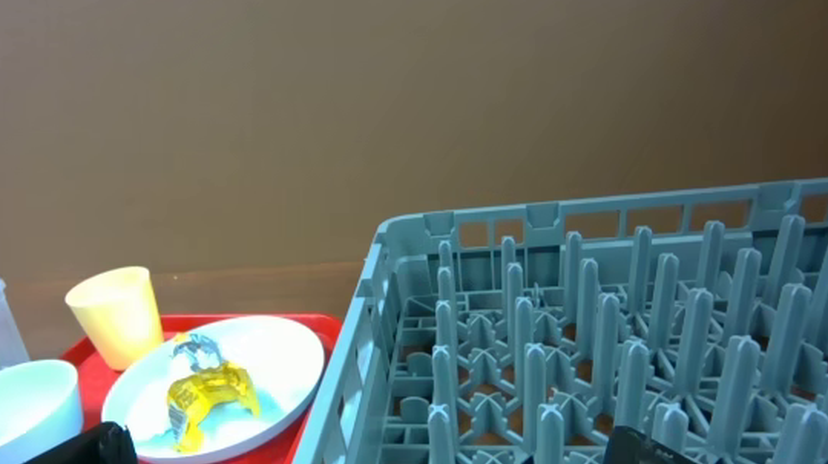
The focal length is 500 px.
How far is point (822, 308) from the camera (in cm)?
34.4
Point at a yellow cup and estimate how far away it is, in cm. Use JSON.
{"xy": [112, 305], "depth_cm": 44.2}
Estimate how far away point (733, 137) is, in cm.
52.6
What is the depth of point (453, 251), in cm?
46.4
